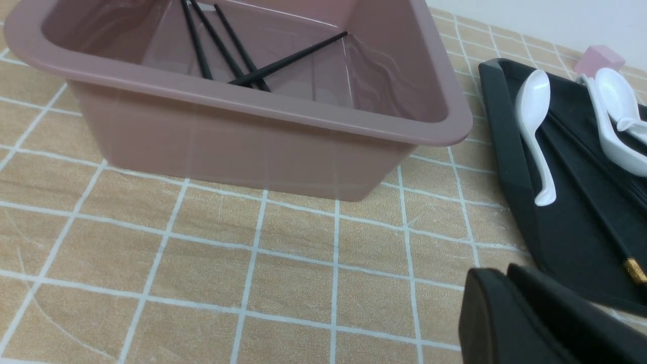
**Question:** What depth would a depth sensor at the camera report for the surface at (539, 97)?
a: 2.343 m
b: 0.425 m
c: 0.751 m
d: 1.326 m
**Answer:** b

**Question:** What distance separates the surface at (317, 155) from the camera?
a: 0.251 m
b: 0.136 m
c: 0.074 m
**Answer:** a

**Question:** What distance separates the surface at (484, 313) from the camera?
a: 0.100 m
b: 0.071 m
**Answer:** a

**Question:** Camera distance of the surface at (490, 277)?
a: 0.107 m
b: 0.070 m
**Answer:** a

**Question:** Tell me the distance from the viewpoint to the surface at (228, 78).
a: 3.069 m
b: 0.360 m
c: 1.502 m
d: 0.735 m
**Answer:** b

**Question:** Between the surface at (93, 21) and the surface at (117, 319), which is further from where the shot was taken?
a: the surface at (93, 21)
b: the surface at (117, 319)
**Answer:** a

